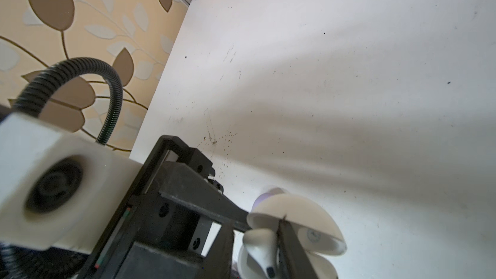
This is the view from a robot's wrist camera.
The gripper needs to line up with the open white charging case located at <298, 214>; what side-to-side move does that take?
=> right: 2 cm
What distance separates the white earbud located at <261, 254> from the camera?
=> 9 cm
